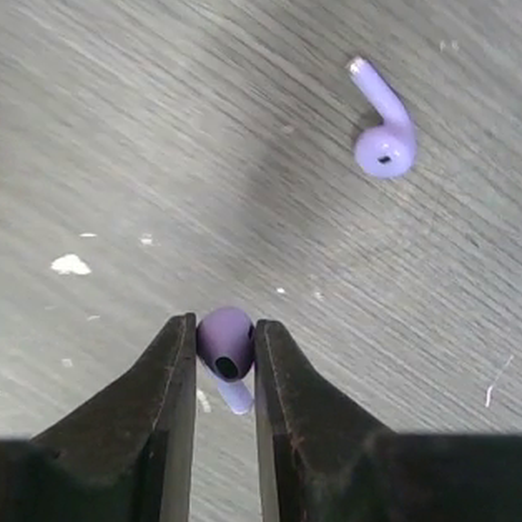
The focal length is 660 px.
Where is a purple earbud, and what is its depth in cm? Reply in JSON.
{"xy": [386, 150], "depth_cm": 17.3}
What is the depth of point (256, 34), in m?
0.176
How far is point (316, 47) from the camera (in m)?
0.176
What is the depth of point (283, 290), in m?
0.206
